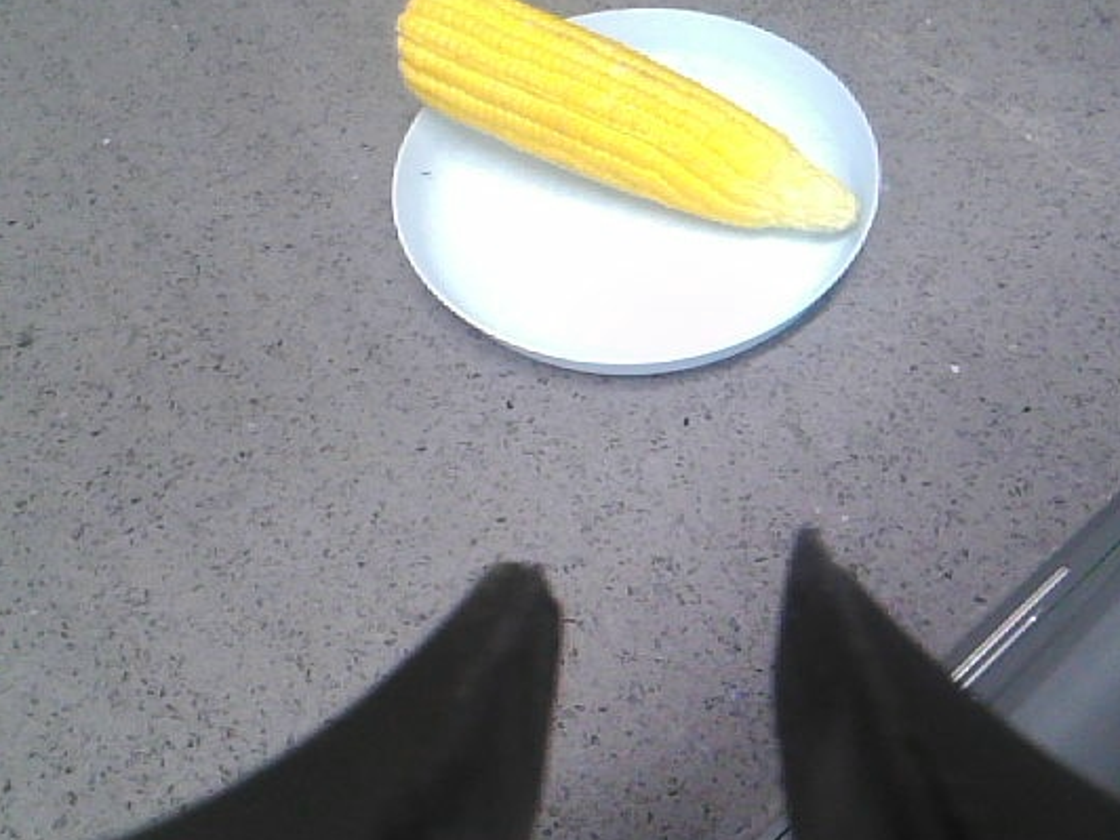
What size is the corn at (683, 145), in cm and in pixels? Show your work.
Physical size ≈ 18.2 cm
Edge pixels: (398, 20), (853, 220)
Size in the image = sqrt((853 - 398)^2 + (220 - 20)^2) = 497 px
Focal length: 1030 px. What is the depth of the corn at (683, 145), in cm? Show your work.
Depth = focal length * physical size / size in the image = 1030 * 18.2 / 497 = 37.7 cm
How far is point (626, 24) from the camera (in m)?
0.44
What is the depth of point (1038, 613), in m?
0.32
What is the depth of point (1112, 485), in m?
0.33
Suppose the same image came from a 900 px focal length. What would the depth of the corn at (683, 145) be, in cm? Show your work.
Depth = focal length * physical size / size in the image = 900 * 18.2 / 497 = 33.0 cm
